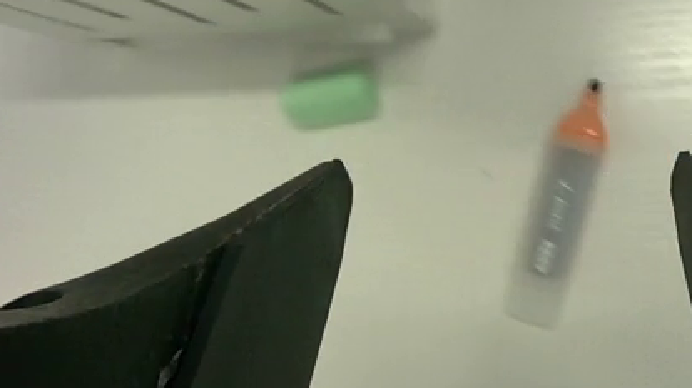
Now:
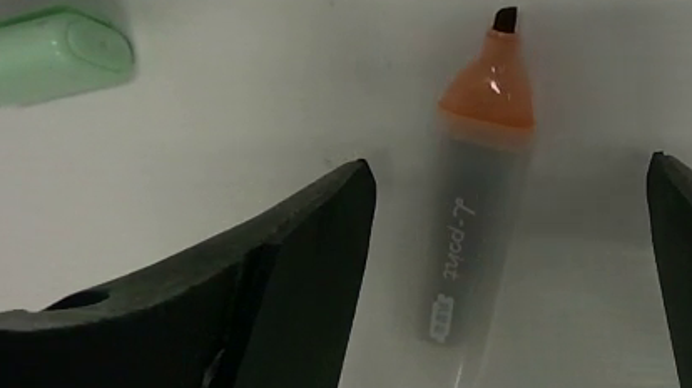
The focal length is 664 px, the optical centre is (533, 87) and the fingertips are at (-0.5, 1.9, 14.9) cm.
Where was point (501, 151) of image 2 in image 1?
[586, 153]
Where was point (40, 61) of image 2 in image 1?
[340, 97]
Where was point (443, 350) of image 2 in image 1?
[543, 279]
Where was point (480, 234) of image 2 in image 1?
[572, 204]
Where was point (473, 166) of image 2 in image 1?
[570, 162]
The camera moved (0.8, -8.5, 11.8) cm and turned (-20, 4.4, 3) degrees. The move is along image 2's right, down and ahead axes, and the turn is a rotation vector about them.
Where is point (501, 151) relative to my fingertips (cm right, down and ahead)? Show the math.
Same point in image 1: (586, 153)
Lens distortion: small
With the camera's turn undone = (586, 153) rotated by (20, -4.4, -3) degrees = (532, -84)
Shift in y = -84 - 151 = -235 px
Pixels from centre = -84 - 87 = -171 px
Depth = (focal length * move down - pixels from centre * move ahead) / shift = (664 * (-8.5) - (-171) * 11.8) / (-235) = (-5644 - (-2017.8)) / (-235) = -3626.2 / (-235) = 15.4 cm
Right of the camera = (x - centre x) * depth / focal length = (501 - 533) * 15.4 / 664 = -0.7 cm
Down from the camera = (y - centre y) * depth / focal length = (151 - 87) * 15.4 / 664 = 1.5 cm
From the fingertips = (right, down, depth) - fingertips = (-0.7, 1.5, 15.4) - (-0.5, 1.9, 14.9) = (-0.2, -0.4, 0.5) cm
Would closing now pinch that exact spot? maybe
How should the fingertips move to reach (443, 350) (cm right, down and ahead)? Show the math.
Same point in image 1: (543, 279)
Lens distortion: small
With the camera's turn undone = (543, 279) rotated by (20, -4.4, -3) degrees = (496, 43)
Shift in y = 43 - 350 = -307 px
Pixels from centre = 43 - 87 = -44 px
Depth = (focal length * move down - pixels from centre * move ahead) / shift = (664 * (-8.5) - (-44) * 11.8) / (-307) = (-5644 - (-519.2)) / (-307) = -5124.8 / (-307) = 16.7 cm
Right of the camera = (x - centre x) * depth / focal length = (443 - 533) * 16.7 / 664 = -2.3 cm
Down from the camera = (y - centre y) * depth / focal length = (350 - 87) * 16.7 / 664 = 6.6 cm
From the fingertips = (right, down, depth) - fingertips = (-2.3, 6.6, 16.7) - (-0.5, 1.9, 14.9) = (-1.8, 4.7, 1.8) cm
Would closing now pinch that exact spot? no
